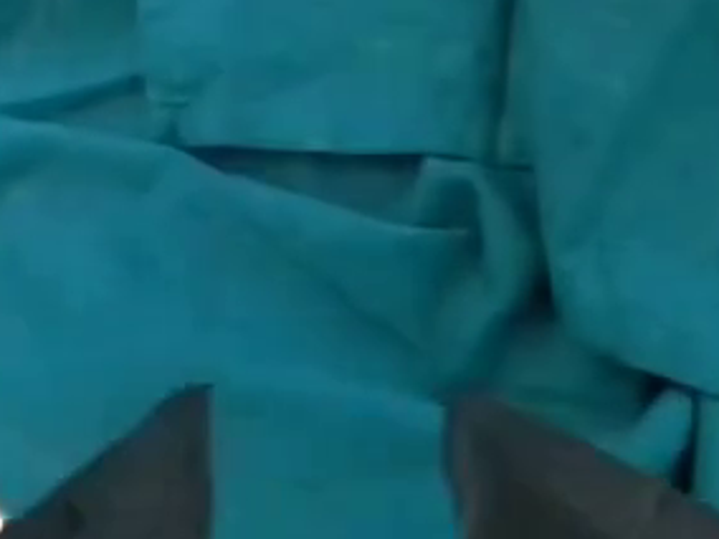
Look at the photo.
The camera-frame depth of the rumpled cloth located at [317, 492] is 190mm.
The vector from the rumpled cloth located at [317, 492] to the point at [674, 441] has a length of 77mm.
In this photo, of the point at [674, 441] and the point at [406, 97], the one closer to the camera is the point at [674, 441].
